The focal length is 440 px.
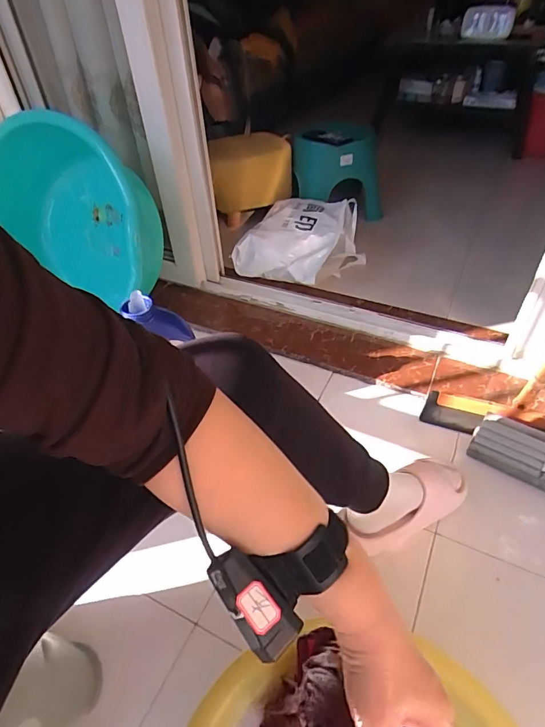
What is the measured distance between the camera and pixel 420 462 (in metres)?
0.809

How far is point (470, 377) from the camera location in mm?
991

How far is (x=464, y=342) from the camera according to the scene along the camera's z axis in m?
1.025

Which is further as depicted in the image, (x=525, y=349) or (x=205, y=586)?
(x=525, y=349)

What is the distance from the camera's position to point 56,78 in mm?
1124

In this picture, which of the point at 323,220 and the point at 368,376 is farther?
the point at 323,220

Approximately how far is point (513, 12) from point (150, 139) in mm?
1444

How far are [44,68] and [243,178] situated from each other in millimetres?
586

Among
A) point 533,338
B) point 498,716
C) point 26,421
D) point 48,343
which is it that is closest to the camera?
point 48,343

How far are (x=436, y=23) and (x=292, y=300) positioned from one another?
138.6cm

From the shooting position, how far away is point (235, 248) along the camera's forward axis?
1214 millimetres

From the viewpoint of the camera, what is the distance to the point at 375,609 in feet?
0.985

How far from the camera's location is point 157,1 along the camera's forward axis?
2.747 feet

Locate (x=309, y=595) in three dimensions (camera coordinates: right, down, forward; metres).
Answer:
(0.026, 0.159, 0.300)

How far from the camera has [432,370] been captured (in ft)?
3.326

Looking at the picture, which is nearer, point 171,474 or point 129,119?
point 171,474

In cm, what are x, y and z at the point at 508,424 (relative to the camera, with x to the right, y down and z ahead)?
(43.3, 11.1, 80.0)

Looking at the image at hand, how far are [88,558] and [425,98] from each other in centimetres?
216.7

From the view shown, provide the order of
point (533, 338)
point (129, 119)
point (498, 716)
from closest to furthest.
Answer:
1. point (498, 716)
2. point (533, 338)
3. point (129, 119)

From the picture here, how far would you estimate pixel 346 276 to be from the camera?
124.9 cm

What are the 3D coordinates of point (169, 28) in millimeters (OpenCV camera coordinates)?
(-205, -668, 873)

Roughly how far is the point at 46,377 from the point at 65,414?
0.029 m

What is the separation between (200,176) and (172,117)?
0.141m
